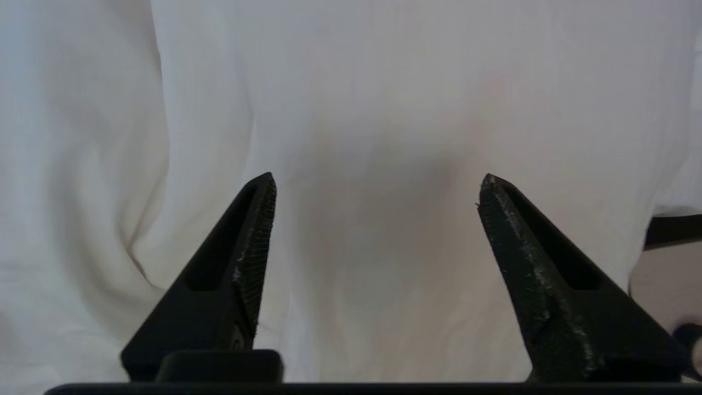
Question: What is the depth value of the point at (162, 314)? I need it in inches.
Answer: Around 2.8 inches.

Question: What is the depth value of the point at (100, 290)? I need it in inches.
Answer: Around 7.8 inches.

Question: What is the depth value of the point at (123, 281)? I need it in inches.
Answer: Around 7.9 inches.

